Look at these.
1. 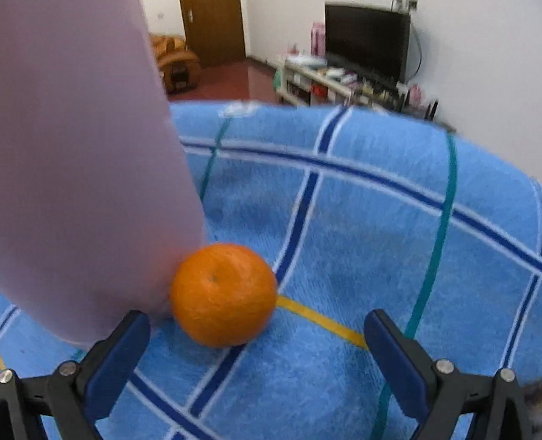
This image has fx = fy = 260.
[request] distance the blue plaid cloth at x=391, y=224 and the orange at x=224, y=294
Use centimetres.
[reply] 8.4 centimeters
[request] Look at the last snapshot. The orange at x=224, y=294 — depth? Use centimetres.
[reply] 9.3 centimeters
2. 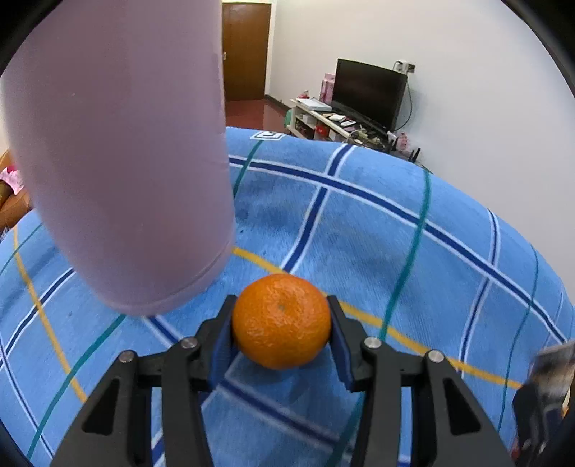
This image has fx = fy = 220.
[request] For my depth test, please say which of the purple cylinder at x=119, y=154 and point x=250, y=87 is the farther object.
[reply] Point x=250, y=87
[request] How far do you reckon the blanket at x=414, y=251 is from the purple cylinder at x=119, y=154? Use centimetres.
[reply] 16.1 centimeters
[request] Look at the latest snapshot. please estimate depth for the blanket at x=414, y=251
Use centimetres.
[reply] 12.5 centimeters
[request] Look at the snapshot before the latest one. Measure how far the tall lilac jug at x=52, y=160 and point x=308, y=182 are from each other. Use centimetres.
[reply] 11.6 centimeters
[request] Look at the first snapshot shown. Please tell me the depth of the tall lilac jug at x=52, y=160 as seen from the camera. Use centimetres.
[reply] 5.2 centimeters
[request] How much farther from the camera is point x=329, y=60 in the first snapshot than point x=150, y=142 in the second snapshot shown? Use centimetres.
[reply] 160.0 centimeters
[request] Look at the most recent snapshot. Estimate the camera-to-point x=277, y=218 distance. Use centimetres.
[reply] 15.9 centimeters
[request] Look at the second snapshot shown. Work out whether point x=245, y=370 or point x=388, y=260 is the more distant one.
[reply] Point x=388, y=260
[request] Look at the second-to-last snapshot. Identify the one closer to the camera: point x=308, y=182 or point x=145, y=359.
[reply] Point x=145, y=359
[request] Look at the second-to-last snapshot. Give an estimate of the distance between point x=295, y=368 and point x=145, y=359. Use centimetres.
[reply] 7.2 centimeters
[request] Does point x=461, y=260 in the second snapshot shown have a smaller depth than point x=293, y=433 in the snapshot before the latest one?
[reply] No
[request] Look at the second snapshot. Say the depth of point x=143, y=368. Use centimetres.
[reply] 6.2 centimeters
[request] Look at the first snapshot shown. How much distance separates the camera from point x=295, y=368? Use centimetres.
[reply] 10.0 centimeters
